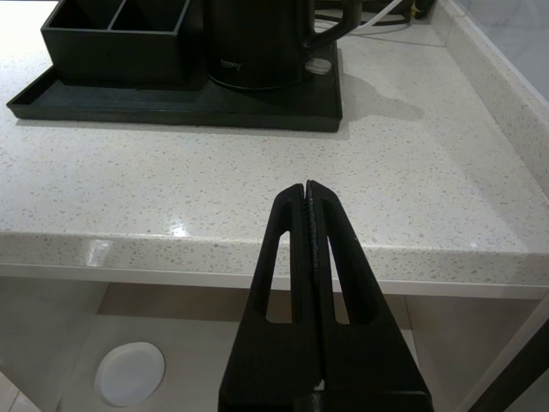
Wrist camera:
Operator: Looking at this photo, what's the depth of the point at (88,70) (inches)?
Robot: 19.1 in.
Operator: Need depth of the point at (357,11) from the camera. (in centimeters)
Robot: 40.8 cm.
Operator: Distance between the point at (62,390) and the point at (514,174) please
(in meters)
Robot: 0.658 m.
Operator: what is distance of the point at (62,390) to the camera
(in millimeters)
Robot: 599 mm.
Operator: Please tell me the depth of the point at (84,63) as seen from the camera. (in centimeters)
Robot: 47.8 cm.
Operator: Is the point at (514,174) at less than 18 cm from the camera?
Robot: No.
